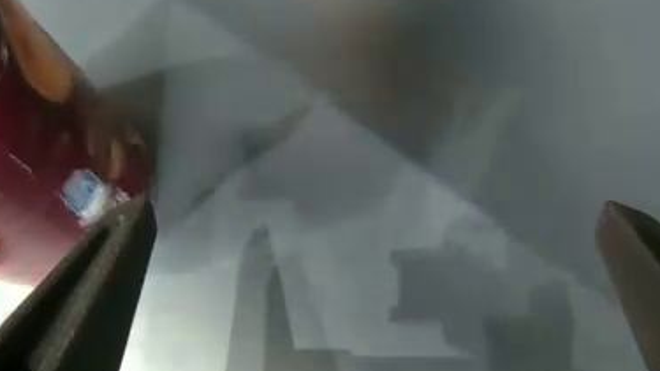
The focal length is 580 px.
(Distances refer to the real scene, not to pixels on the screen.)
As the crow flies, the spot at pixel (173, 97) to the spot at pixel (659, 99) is 0.20 m.
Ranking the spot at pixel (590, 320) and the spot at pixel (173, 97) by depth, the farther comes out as the spot at pixel (173, 97).
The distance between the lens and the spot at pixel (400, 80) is 0.24 m.
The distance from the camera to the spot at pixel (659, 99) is 0.24 m.
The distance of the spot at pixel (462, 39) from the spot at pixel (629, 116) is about 0.07 m.
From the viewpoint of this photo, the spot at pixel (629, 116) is 0.23 m away.
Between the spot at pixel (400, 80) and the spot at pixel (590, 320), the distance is 0.12 m.
